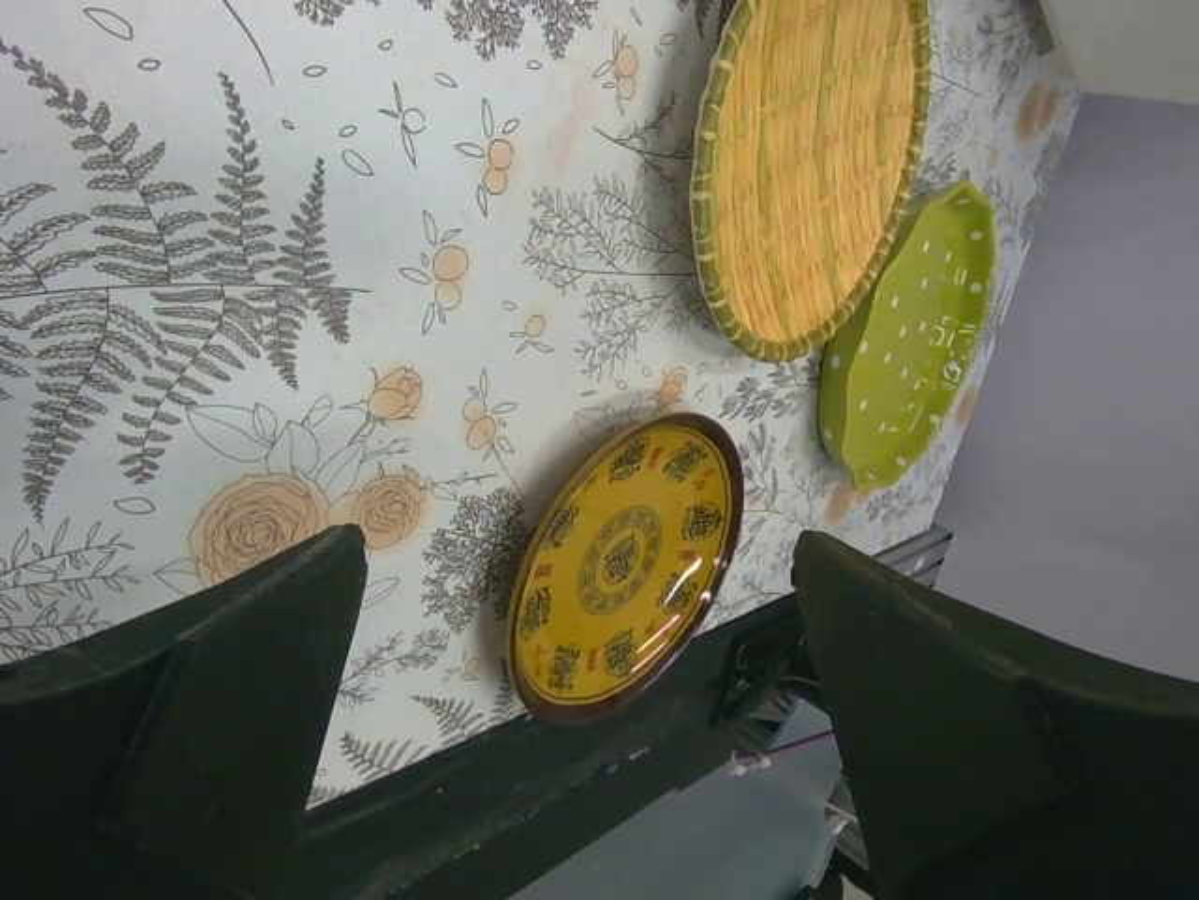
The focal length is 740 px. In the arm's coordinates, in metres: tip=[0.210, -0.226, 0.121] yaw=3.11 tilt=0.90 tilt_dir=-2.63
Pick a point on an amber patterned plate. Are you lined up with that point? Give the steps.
Amber patterned plate: pixel (626, 561)
Spot straight below the gripper: (322, 410)
Error right in the picture ≈ 0.131 m
Error up in the picture ≈ -0.113 m
Picture right, in the arm's axes = (cos(yaw), sin(yaw)) = (cos(3.11), sin(3.11)) = (-1.000, 0.032)
Picture up, in the arm's axes = (-sin(yaw), cos(yaw)) = (-0.032, -1.000)
Move = error right × picture right + error up × picture up = 0.131 × (-1.000, 0.032) + (-0.113) × (-0.032, -1.000) = (-0.127, 0.117) m
Target = tip + move = (0.210, -0.226) + (-0.127, 0.117) = (0.083, -0.109) m
Length of the move = √((-0.127)² + 0.117²) = 0.173 m
Lined up (within 0.02 m)? 0.173 ≥ 0.02, so no
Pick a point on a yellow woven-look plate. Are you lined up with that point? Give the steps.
Yellow woven-look plate: pixel (814, 107)
Spot straight below the gripper: (322, 410)
Error right in the picture ≈ 0.232 m
Error up in the picture ≈ 0.078 m
Picture right, in the arm's axes = (cos(yaw), sin(yaw)) = (cos(3.11), sin(3.11)) = (-1.000, 0.032)
Picture up, in the arm's axes = (-sin(yaw), cos(yaw)) = (-0.032, -1.000)
Move = error right × picture right + error up × picture up = 0.232 × (-1.000, 0.032) + 0.078 × (-0.032, -1.000) = (-0.234, -0.071) m
Target = tip + move = (0.210, -0.226) + (-0.234, -0.071) = (-0.024, -0.297) m
Length of the move = √((-0.234)² + (-0.071)²) = 0.245 m
Lined up (within 0.02 m)? 0.245 ≥ 0.02, so no
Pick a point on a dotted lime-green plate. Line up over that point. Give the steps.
Dotted lime-green plate: pixel (896, 364)
Spot straight below the gripper: (322, 410)
Error right in the picture ≈ 0.381 m
Error up in the picture ≈ -0.075 m, after correcting for the viewing angle (in raw pixels, the point is above the landing spot)
Picture right, in the arm's axes = (cos(yaw), sin(yaw)) = (cos(3.11), sin(3.11)) = (-1.000, 0.032)
Picture up, in the arm's axes = (-sin(yaw), cos(yaw)) = (-0.032, -1.000)
Move = error right × picture right + error up × picture up = 0.381 × (-1.000, 0.032) + (-0.075) × (-0.032, -1.000) = (-0.379, 0.087) m
Target = tip + move = (0.210, -0.226) + (-0.379, 0.087) = (-0.169, -0.139) m
Length of the move = √((-0.379)² + 0.087²) = 0.389 m
Already lined up (within 0.02 m)? 0.389 ≥ 0.02, so no
